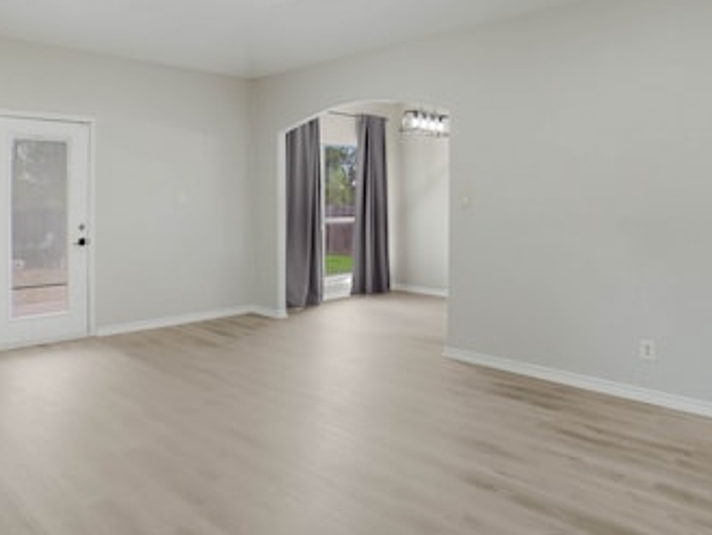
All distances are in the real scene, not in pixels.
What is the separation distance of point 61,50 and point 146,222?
73.9 inches

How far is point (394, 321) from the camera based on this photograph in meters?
6.71

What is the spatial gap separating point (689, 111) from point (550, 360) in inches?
77.3

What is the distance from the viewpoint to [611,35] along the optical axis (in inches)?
167

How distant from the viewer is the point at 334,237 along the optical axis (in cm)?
853

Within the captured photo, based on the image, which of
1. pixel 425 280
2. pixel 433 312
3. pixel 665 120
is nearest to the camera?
pixel 665 120

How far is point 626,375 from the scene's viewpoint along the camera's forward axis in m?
4.44

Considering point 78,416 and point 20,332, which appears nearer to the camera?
point 78,416

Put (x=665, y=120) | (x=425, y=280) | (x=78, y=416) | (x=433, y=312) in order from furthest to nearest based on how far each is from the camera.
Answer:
(x=425, y=280)
(x=433, y=312)
(x=665, y=120)
(x=78, y=416)

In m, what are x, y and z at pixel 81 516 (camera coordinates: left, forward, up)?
(1.18, 2.37, -1.06)

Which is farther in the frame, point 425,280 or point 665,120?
point 425,280

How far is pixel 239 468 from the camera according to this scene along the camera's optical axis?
115 inches

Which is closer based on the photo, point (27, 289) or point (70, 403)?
point (70, 403)

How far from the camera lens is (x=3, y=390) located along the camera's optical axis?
12.3 feet

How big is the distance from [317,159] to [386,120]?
1.68m

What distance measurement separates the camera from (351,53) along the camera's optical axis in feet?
18.3

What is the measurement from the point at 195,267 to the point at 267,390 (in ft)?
8.44

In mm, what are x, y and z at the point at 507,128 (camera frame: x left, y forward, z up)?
(-1159, 4780, 1130)

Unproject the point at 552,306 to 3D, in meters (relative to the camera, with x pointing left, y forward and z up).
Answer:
(-1.42, 4.72, -0.26)

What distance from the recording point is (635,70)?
419cm

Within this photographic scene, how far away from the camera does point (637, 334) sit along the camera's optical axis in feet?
14.4

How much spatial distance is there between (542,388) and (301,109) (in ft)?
11.8

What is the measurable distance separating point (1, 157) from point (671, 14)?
522cm
